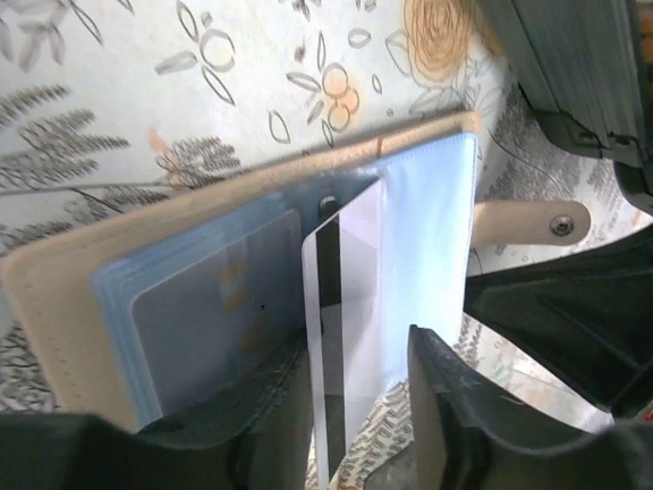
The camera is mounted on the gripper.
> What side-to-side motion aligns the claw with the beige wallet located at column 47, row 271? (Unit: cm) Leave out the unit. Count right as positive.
-6.1
